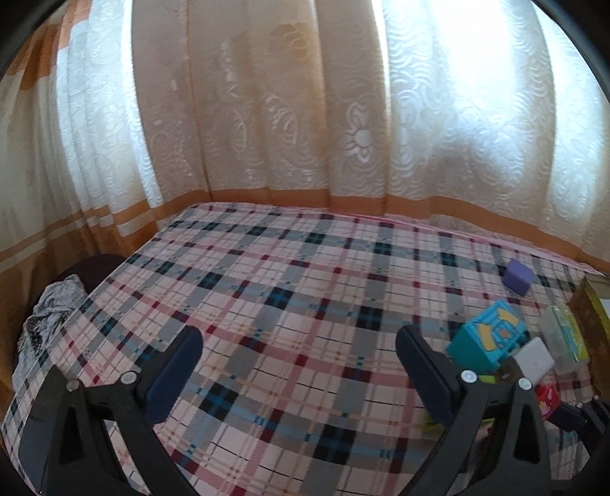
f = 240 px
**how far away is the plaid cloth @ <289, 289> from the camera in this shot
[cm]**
21.9

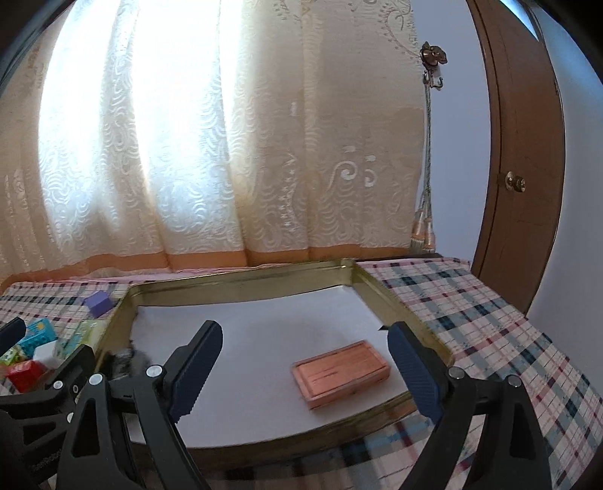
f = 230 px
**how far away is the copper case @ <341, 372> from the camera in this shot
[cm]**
16.5

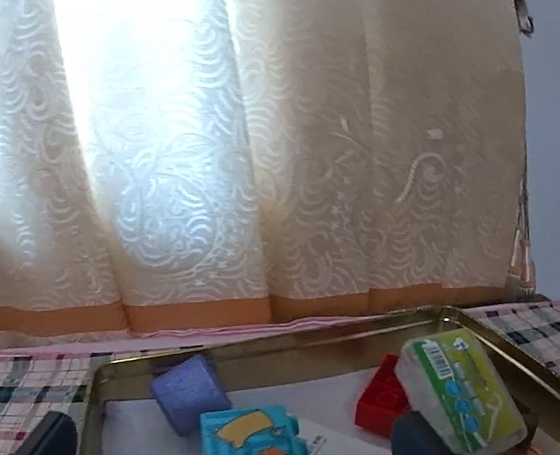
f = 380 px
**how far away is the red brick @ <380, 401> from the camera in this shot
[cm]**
21.5

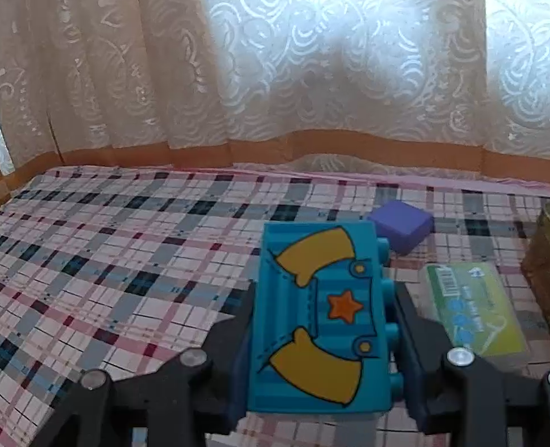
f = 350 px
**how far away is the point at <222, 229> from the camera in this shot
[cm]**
29.6

